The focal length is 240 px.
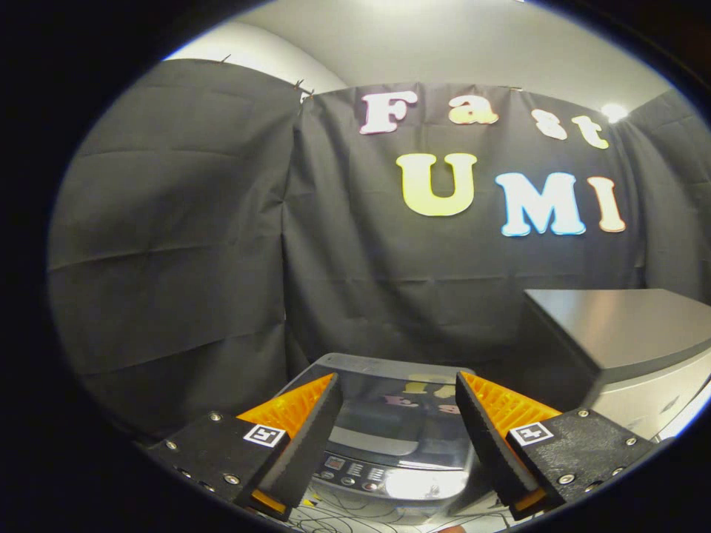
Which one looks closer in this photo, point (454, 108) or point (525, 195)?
point (525, 195)

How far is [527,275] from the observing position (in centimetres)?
74.1

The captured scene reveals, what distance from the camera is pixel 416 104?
2.905ft

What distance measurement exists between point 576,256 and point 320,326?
106.1 cm

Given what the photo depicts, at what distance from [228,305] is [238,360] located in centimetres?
22.2

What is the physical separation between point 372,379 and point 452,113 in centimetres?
121.6

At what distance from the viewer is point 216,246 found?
71.3cm

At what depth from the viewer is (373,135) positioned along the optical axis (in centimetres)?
92.8

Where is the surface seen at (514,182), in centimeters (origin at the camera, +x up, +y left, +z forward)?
(39.9, -60.7, 75.8)

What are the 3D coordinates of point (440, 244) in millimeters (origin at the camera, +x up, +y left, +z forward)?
(95, -310, 855)

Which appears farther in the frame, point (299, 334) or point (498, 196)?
point (299, 334)

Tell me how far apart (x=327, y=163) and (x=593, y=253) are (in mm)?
1179

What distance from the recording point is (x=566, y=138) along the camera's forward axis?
636mm

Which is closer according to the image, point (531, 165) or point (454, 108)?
point (531, 165)

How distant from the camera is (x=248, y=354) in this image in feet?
2.477

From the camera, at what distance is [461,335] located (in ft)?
2.692

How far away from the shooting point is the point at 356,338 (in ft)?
2.968

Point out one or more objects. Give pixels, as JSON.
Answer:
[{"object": "grey-topped cabinet", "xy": [626, 333]}, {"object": "washing machine", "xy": [389, 474]}, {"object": "control panel", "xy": [360, 474]}]
